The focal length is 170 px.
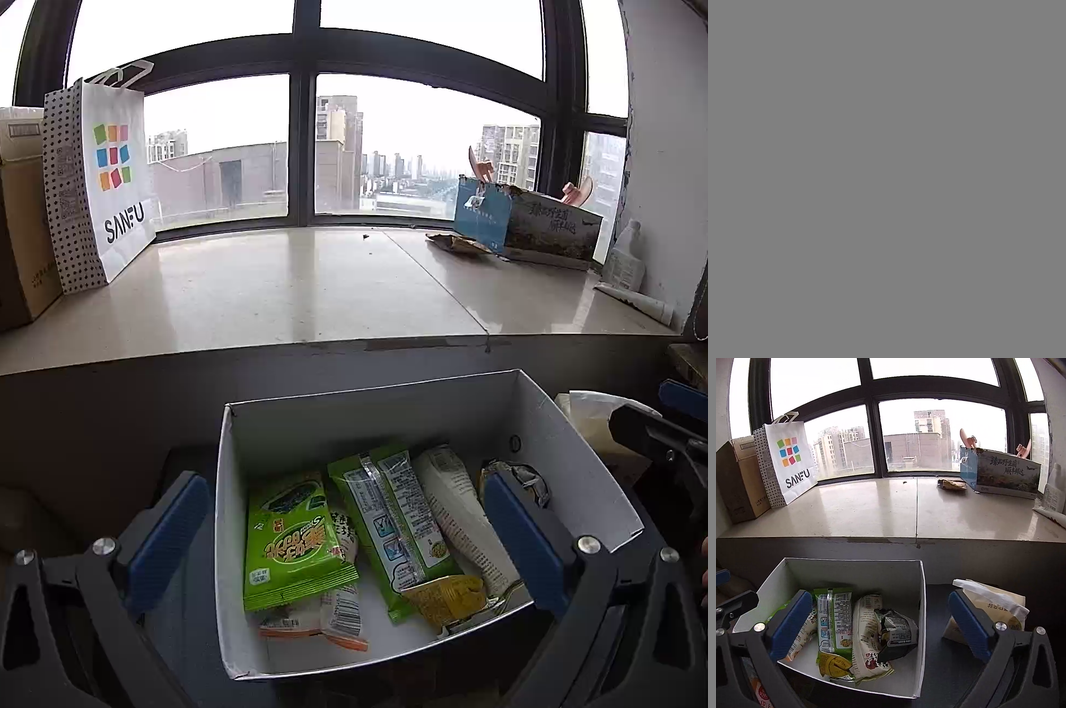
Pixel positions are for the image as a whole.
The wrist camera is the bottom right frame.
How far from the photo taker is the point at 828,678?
0.180 metres

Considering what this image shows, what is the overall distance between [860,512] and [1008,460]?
548 mm

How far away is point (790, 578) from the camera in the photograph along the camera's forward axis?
0.317 metres

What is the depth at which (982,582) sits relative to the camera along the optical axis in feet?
1.101

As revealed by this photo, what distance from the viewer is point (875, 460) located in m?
0.774

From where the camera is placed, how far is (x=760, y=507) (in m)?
0.573

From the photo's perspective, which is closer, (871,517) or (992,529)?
(992,529)

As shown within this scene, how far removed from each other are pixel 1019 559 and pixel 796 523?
1.946 ft

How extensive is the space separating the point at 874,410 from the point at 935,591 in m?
0.799

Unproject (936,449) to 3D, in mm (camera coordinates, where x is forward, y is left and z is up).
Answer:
(731, -230, 416)

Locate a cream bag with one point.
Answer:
(997, 608)

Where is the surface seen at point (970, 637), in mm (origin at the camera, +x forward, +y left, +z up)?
(72, -47, -58)

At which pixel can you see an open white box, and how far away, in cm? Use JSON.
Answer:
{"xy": [855, 573], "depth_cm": 29.5}

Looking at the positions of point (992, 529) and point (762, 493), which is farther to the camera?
point (762, 493)

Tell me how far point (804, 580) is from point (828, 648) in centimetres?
16.5

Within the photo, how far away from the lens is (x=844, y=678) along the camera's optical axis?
0.172m

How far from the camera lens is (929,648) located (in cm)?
23.6

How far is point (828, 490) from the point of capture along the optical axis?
700 mm

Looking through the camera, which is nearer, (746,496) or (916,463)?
(746,496)
